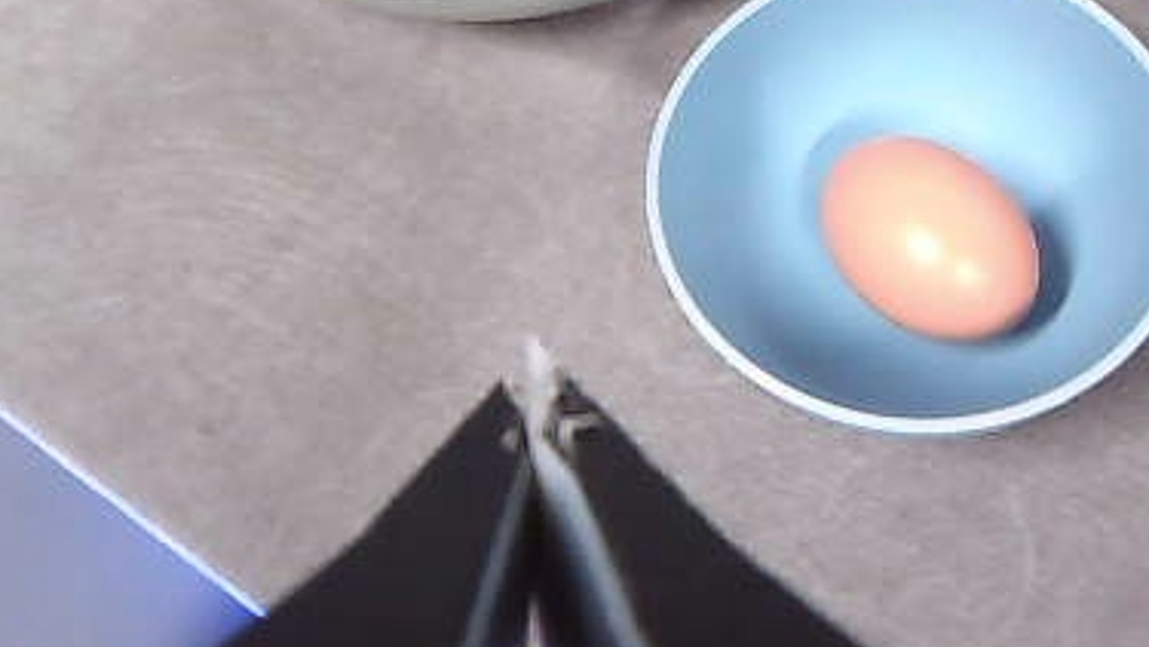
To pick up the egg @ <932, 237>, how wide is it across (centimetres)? Something like 5.7 cm.
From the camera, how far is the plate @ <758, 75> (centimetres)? Roughly 35.2 cm.
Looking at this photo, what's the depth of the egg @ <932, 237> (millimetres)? The depth is 324 mm.
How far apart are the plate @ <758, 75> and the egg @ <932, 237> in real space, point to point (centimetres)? It comes to 6.1 cm.
